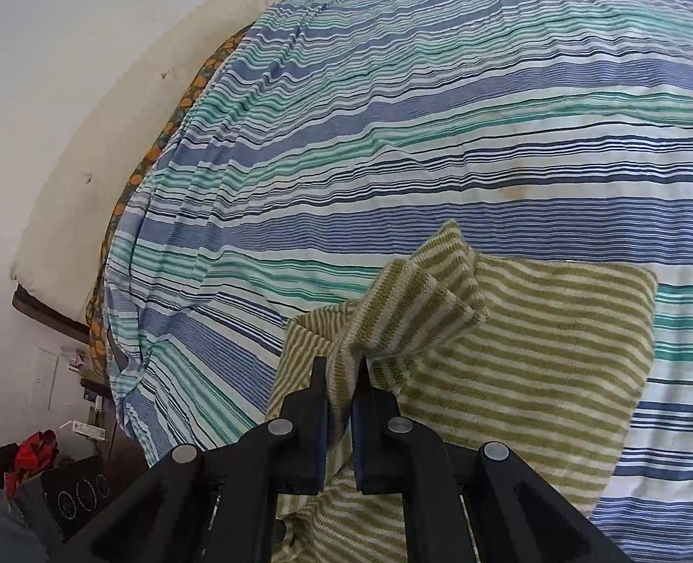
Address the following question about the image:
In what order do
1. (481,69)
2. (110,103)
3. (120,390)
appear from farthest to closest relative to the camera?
(110,103), (120,390), (481,69)

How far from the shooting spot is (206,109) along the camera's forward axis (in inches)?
26.77

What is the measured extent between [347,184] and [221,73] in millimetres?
764

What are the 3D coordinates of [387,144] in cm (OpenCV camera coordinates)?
(5.1, -16.9, 35.5)

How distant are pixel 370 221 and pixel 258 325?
0.183 m

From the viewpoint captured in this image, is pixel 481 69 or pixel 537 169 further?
pixel 481 69

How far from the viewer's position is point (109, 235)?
27.15 inches

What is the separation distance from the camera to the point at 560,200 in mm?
189

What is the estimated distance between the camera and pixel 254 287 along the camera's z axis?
40.4 centimetres

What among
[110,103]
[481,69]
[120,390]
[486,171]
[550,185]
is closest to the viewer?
[550,185]

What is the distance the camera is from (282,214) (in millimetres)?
439

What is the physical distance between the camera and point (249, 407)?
31.4cm

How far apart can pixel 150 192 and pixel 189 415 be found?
1.847 feet

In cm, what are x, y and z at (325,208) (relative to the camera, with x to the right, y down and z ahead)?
(-2.6, -9.2, 38.1)

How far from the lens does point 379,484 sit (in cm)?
5.7

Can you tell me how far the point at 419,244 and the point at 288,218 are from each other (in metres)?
0.224

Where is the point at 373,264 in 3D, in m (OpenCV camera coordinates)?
(0.025, -0.016, 0.291)

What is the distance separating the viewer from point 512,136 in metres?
0.239

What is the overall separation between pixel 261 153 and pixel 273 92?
230 millimetres

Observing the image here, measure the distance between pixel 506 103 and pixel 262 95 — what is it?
0.670 meters

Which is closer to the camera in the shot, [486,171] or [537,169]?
[537,169]

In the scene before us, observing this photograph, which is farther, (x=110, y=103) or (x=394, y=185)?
(x=110, y=103)

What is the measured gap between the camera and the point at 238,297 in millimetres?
421
